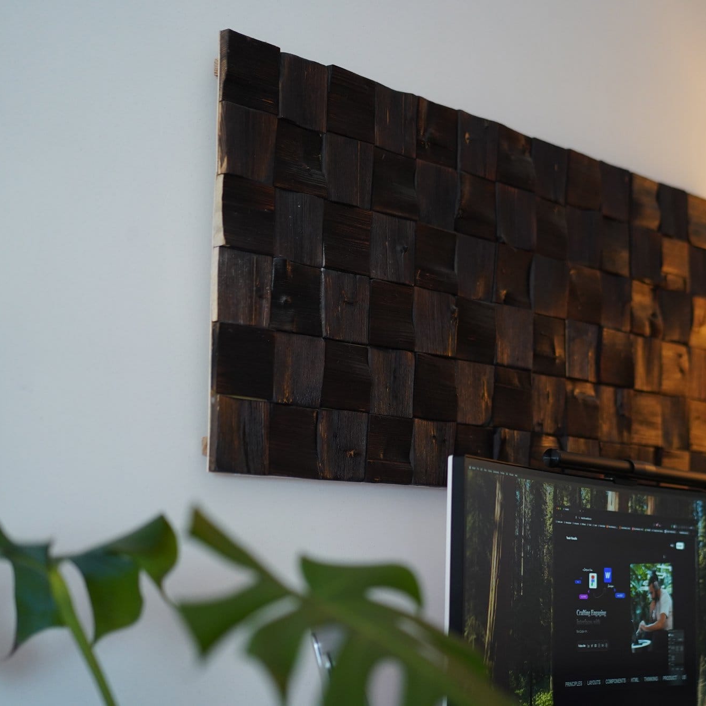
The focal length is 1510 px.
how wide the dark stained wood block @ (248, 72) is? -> About 9 cm
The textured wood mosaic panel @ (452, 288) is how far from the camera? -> About 234 cm
